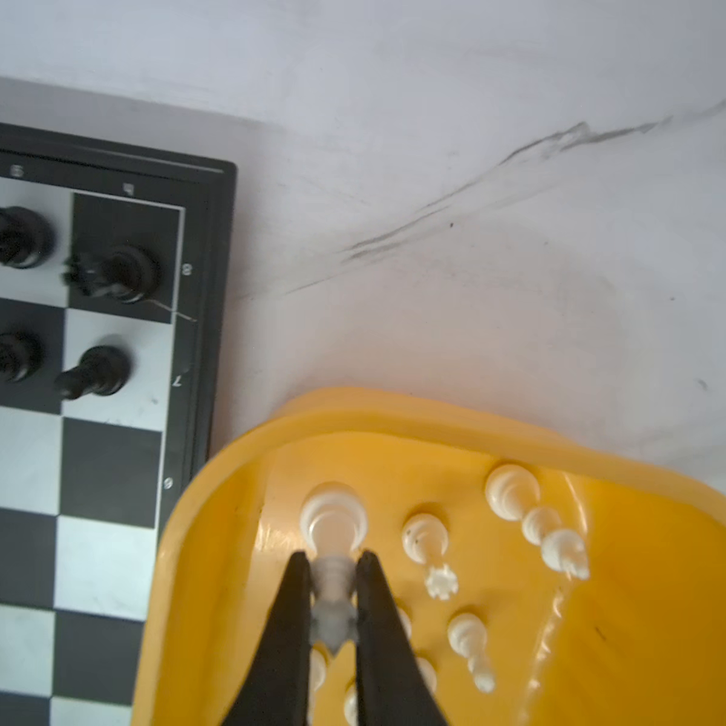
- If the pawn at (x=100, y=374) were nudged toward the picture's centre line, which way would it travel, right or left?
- Right.
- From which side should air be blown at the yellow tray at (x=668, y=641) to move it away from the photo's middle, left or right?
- Left.
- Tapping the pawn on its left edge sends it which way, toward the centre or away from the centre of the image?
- Toward the centre.
